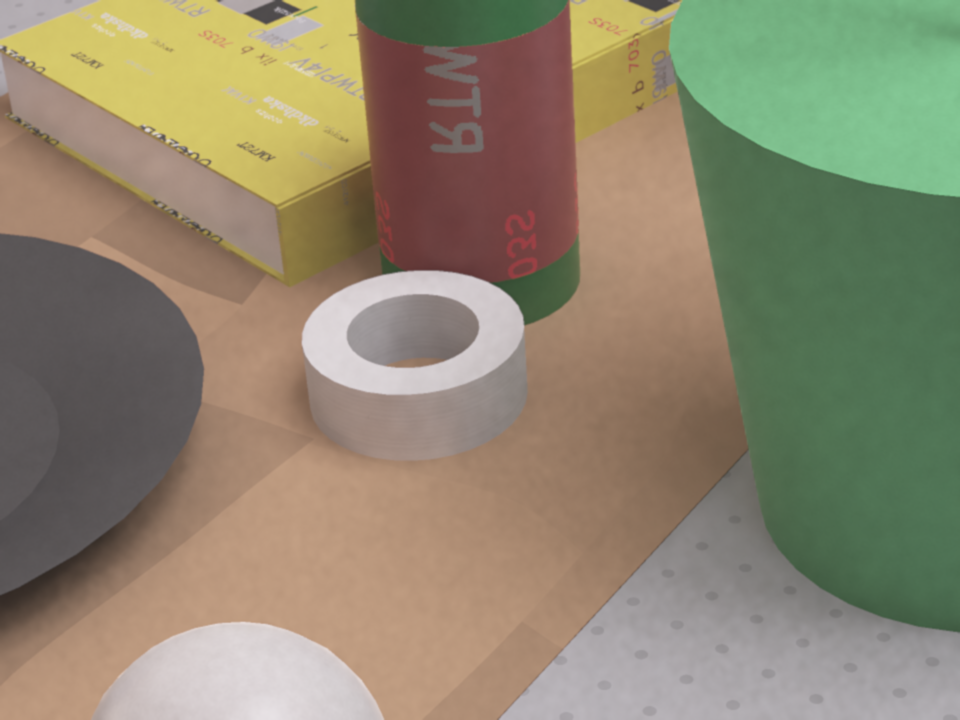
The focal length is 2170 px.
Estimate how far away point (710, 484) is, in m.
0.49
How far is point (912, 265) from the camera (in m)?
0.39
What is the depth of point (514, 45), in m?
0.51
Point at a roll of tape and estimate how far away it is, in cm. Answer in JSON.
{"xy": [421, 396], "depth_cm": 49.8}
